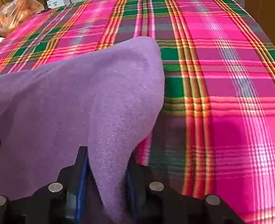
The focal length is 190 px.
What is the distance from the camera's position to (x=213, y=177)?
155mm

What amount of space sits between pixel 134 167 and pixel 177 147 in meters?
0.093

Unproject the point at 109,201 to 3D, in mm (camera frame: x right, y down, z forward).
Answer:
(-13, 49, 92)

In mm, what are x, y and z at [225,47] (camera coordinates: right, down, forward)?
(150, -102, 276)

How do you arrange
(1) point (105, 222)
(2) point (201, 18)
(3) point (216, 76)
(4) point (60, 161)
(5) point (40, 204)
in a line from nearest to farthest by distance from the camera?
(5) point (40, 204) < (1) point (105, 222) < (4) point (60, 161) < (3) point (216, 76) < (2) point (201, 18)

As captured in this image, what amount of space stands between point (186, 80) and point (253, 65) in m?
0.122

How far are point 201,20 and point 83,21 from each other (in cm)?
28.5

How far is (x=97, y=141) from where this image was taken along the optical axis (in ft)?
0.361

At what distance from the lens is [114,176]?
0.318 ft

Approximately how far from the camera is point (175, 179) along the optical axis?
0.160 metres

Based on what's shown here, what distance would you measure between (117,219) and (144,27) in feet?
1.116

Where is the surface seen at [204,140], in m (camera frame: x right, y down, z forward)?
(0.068, 0.029, 0.180)

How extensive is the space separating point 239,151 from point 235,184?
0.112 feet

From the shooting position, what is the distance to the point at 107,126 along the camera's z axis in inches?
4.58

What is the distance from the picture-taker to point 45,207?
6.0 centimetres

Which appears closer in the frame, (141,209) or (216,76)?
(141,209)

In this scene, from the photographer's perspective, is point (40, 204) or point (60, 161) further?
point (60, 161)

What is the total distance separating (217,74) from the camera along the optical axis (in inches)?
9.33

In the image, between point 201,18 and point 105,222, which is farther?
point 201,18

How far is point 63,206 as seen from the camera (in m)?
0.067

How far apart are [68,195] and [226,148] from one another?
0.505ft

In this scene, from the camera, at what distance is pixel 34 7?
28.49 inches

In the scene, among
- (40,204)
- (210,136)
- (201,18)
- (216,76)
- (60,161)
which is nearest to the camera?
(40,204)
